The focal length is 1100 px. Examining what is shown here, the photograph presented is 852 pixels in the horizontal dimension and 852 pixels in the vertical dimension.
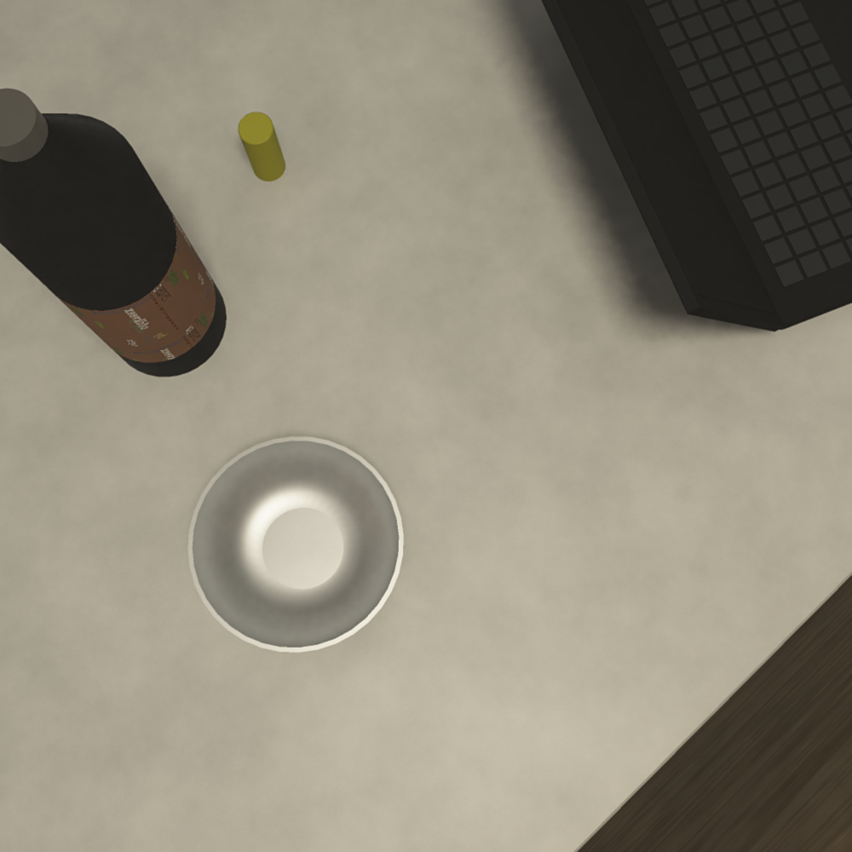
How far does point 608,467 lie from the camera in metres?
0.793

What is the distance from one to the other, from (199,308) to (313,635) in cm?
23.4

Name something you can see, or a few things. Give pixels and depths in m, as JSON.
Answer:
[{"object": "cylinder", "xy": [261, 146], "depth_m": 0.788}, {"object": "bottle", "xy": [104, 238], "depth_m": 0.584}]

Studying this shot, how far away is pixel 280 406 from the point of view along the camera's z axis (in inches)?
31.78

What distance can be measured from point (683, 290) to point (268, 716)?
39.9cm

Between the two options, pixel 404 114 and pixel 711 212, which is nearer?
pixel 711 212

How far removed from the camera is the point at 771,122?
83.4 cm

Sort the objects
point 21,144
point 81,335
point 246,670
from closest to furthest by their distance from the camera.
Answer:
1. point 21,144
2. point 246,670
3. point 81,335

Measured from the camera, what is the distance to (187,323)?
2.424ft

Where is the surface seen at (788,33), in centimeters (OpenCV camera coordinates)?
(27.9, -30.2, 84.9)

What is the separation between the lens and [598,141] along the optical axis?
2.779 feet

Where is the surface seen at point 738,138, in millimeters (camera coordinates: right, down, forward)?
(236, -217, 833)

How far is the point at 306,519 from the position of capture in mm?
785

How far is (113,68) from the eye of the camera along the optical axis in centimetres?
86.8

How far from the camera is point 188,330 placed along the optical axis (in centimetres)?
74.9

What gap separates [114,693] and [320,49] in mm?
510

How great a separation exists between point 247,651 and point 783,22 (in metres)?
0.621

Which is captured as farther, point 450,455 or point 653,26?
point 653,26
